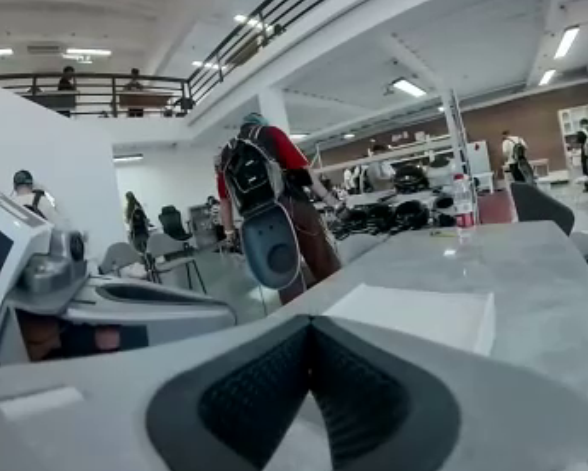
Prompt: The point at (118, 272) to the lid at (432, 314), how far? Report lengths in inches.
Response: Estimated: 118.4 inches.

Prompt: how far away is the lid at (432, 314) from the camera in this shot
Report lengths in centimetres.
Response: Approximately 35.1 centimetres.

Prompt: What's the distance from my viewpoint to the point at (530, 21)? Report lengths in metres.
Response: 1.719 metres or so.

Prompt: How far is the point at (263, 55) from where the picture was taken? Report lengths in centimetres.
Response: Roughly 276.0 centimetres.

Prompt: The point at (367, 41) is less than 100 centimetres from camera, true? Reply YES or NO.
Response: NO

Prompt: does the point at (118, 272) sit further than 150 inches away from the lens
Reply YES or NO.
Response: NO

